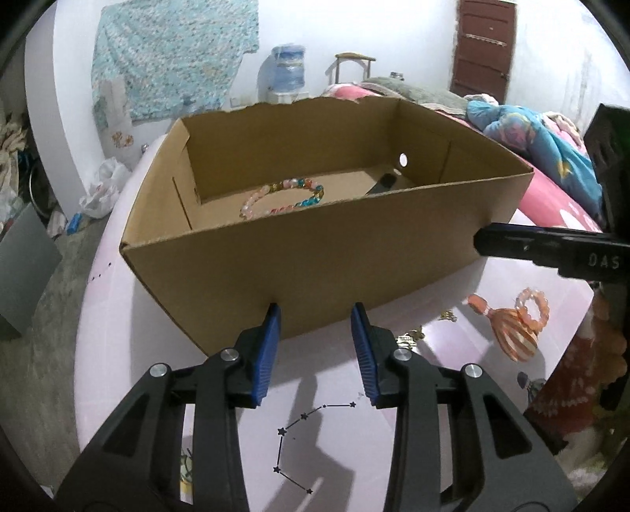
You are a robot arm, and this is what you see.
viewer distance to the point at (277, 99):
1534 mm
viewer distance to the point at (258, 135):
249 mm
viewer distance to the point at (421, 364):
72 mm
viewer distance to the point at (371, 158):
336 mm
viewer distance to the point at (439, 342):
161 mm
